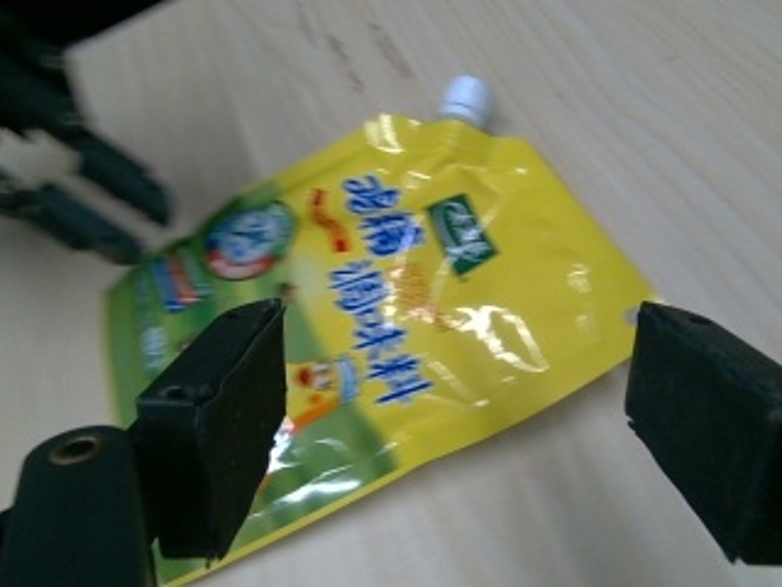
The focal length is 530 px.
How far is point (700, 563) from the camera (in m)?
0.16
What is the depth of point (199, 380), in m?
0.07
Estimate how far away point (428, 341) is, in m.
0.20
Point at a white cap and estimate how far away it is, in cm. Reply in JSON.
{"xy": [465, 106], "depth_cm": 23.0}
